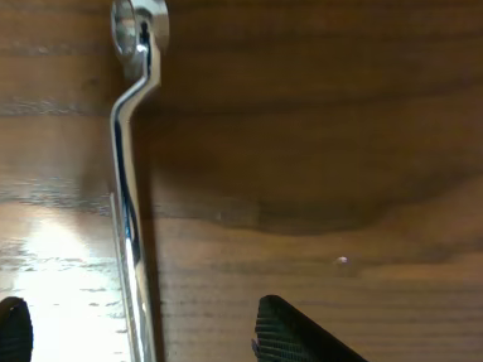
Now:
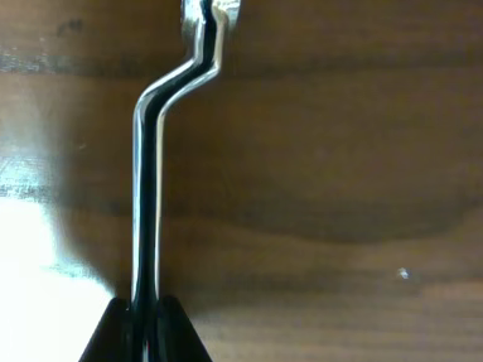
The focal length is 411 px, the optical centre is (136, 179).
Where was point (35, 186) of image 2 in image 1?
[64, 196]
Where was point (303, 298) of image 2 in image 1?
[268, 280]
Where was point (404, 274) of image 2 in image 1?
[343, 259]
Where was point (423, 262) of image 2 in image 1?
[356, 250]
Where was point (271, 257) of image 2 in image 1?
[241, 248]
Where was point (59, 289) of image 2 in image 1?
[81, 276]
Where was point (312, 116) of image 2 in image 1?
[262, 142]
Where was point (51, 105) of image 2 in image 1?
[76, 137]
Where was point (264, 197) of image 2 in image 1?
[232, 202]
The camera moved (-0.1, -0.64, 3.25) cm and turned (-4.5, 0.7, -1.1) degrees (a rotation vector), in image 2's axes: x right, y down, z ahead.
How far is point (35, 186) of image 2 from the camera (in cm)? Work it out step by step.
Same point in image 1: (64, 196)
Lens distortion: small
Without the rotation = (64, 196) rotated by (4.5, -0.7, 1.1) degrees = (59, 162)
Shift in x = 59 - 35 = 24 px
Pixels from centre = 59 - 136 = -77 px
Depth = (focal length * move right - pixels from centre * move ahead) / shift = (411 * (-0.1) - (-77) * 3.25) / 24 = (-41.1 - (-250.25)) / 24 = 209.15 / 24 = 8.7 cm
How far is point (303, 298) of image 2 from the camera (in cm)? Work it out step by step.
Same point in image 1: (268, 280)
Lens distortion: small
Without the rotation = (268, 280) rotated by (4.5, -0.7, 1.1) degrees = (259, 248)
Shift in y = 248 - 298 = -50 px
Pixels from centre = 248 - 179 = 69 px
Depth = (focal length * move down - pixels from centre * move ahead) / shift = (411 * (-0.64) - 69 * 3.25) / (-50) = (-263.04 - 224.25) / (-50) = -487.29 / (-50) = 9.7 cm
